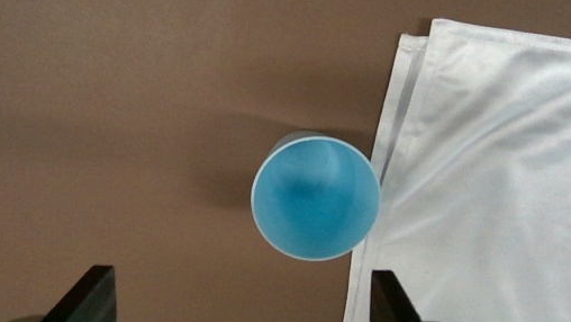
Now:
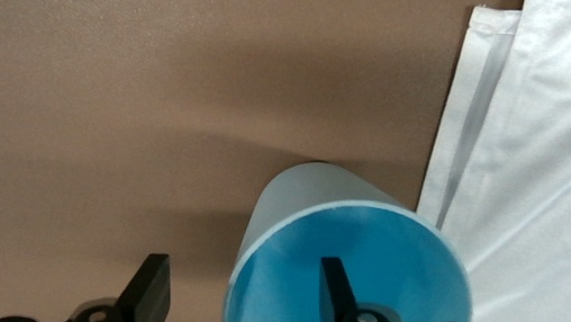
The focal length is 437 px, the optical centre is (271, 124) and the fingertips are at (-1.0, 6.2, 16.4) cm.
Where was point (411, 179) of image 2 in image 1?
[366, 141]
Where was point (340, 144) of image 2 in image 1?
[320, 119]
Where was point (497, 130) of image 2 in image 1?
[417, 109]
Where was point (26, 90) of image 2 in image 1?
[129, 87]
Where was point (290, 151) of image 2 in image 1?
[290, 124]
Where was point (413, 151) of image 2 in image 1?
[366, 124]
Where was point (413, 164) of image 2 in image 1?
[367, 132]
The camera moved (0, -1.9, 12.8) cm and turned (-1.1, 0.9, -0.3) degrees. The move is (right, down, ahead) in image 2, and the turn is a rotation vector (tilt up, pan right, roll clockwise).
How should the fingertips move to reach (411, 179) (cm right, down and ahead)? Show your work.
In image 1: (366, 141)
Lens distortion: small
Corrected for the turn = (366, 141) rotated by (1.1, -0.9, 0.3) degrees = (359, 133)
Parallax in x = 359 - 411 = -52 px
Pixels from centre = 359 - 271 = 88 px
Depth = (focal length * move right - pixels from centre * move ahead) / parallax = (437 * 0 - 88 * 12.8) / (-52) = (0 - 1126.4) / (-52) = -1126.4 / (-52) = 21.7 cm
Right of the camera = (x - centre x) * depth / focal length = (411 - 271) * 21.7 / 437 = 7.0 cm
Down from the camera = (y - centre y) * depth / focal length = (179 - 124) * 21.7 / 437 = 2.7 cm
From the fingertips = (right, down, depth) - fingertips = (7.0, 2.7, 21.7) - (-1.0, 6.2, 16.4) = (8.0, -3.5, 5.3) cm
If I closed now, would that point be between the fingertips? no
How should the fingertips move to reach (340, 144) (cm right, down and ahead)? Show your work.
In image 1: (320, 119)
Lens distortion: small
Corrected for the turn = (320, 119) rotated by (1.1, -0.9, 0.3) degrees = (313, 111)
Parallax in y = 111 - 144 = -33 px
Pixels from centre = 111 - 124 = -13 px
Depth = (focal length * move down - pixels from centre * move ahead) / parallax = (437 * (-1.9) - (-13) * 12.8) / (-33) = (-830.3 - (-166.4)) / (-33) = -663.9 / (-33) = 20.1 cm
Right of the camera = (x - centre x) * depth / focal length = (340 - 271) * 20.1 / 437 = 3.2 cm
Down from the camera = (y - centre y) * depth / focal length = (144 - 124) * 20.1 / 437 = 0.9 cm
From the fingertips = (right, down, depth) - fingertips = (3.2, 0.9, 20.1) - (-1.0, 6.2, 16.4) = (4.2, -5.3, 3.7) cm
If I closed now, would that point be between the fingertips? no
